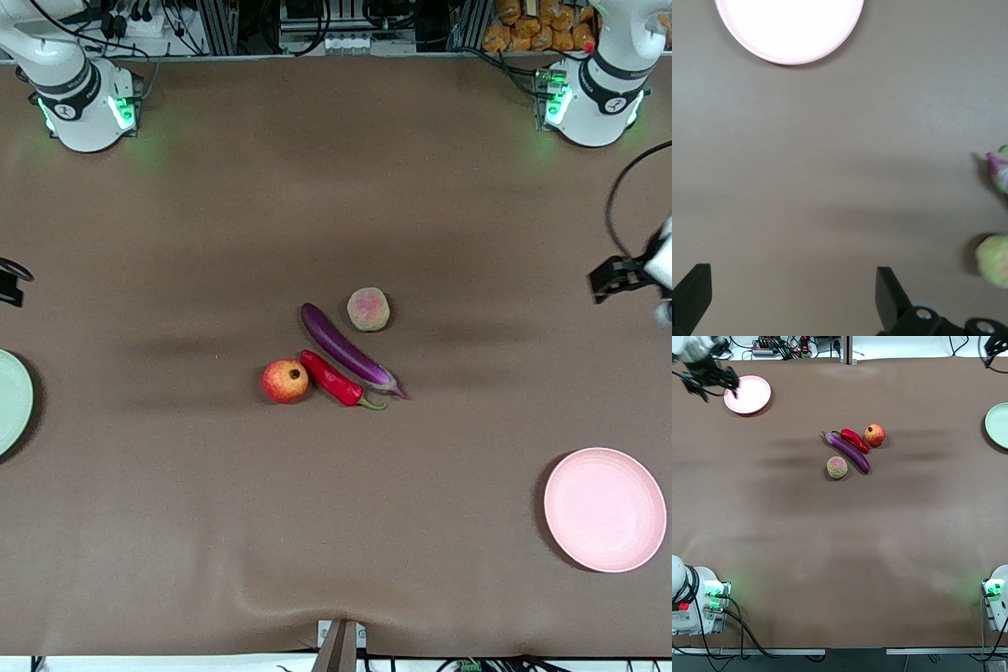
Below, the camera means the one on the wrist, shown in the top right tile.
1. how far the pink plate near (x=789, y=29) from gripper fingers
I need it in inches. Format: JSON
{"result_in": 13.6}
